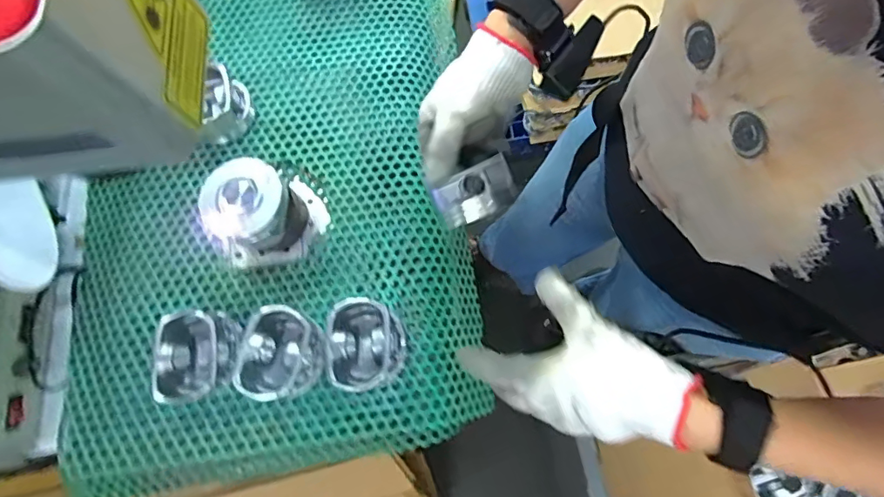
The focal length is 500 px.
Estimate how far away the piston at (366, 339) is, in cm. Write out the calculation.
Endpoints: (360, 297), (360, 393)
Physical size ≈ 8.8 cm
Size in pixels = 393 - 297 = 96 px
Depth = focal length * physical size / size in pixels = 500 * 8.8 / 96 = 45.8 cm
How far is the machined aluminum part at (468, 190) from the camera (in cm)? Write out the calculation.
Endpoints: (438, 213), (512, 175)
Physical size ≈ 7.0 cm
Size in pixels = sqrt((512 - 438)^2 + (213 - 175)^2) = 83 px
Depth = focal length * physical size / size in pixels = 500 * 7.0 / 83 = 42.2 cm
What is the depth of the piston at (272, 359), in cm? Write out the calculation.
Endpoints: (275, 305), (275, 401)
Physical size ≈ 8.6 cm
Size in pixels = 401 - 305 = 96 px
Depth = focal length * physical size / size in pixels = 500 * 8.6 / 96 = 44.8 cm
